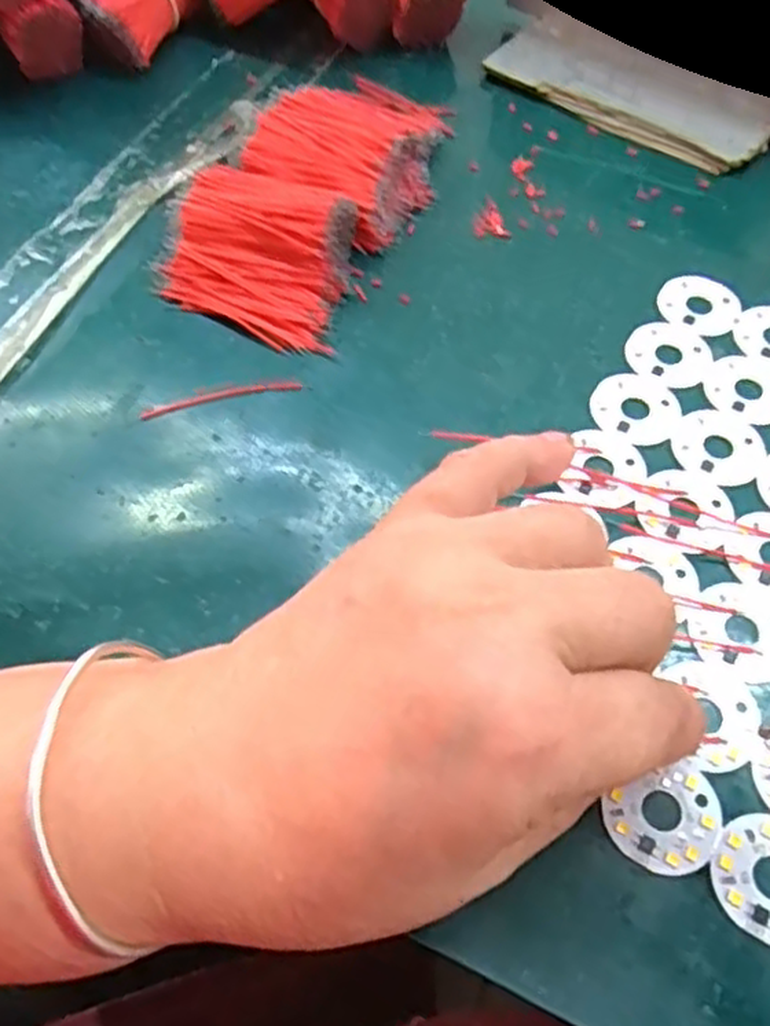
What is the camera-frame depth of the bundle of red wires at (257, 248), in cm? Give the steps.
Edge pixels: (176, 239), (348, 284)
Actual size across the view ≈ 6.9 cm
Apparent size = sqrt((348 - 176)^2 + (284 - 239)^2) = 178 px
Focal length ≈ 810 px
Distance from the camera = focal length * actual size / apparent size = 810 * 6.9 / 178 = 31.4 cm
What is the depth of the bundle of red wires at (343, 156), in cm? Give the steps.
Edge pixels: (277, 97), (430, 203)
Actual size across the view ≈ 8.1 cm
Apparent size = sqrt((430 - 277)^2 + (203 - 97)^2) = 186 px
Distance from the camera = focal length * actual size / apparent size = 810 * 8.1 / 186 = 35.3 cm
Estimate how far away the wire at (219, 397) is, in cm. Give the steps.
Edge pixels: (142, 413), (298, 382)
Actual size across the view ≈ 5.8 cm
Apparent size = sqrt((298 - 142)^2 + (413 - 382)^2) = 159 px
Distance from the camera = focal length * actual size / apparent size = 810 * 5.8 / 159 = 29.5 cm
